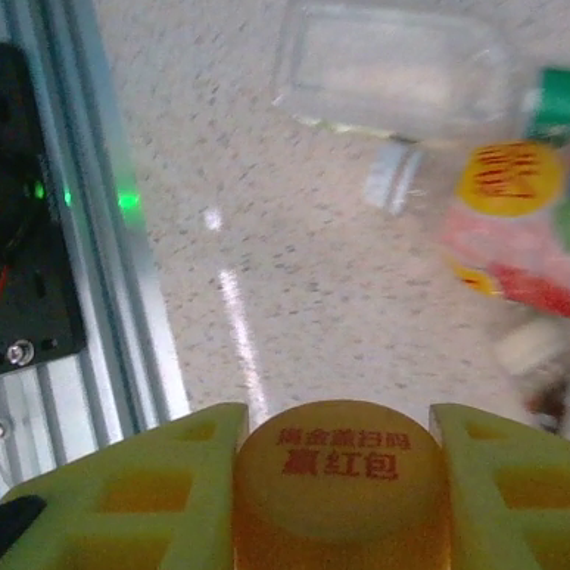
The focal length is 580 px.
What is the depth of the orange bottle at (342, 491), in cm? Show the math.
Physical span ≈ 2.5 cm
Opposite edges: (234, 491), (447, 491)
Span in the image = 447 − 234 = 213 px
Distance from the camera = focal length × physical span ÷ span in the image = 580 × 2.5 ÷ 213 = 6.8 cm
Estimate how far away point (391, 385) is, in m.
0.292
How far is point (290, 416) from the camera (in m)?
0.088
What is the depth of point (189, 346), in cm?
31.7
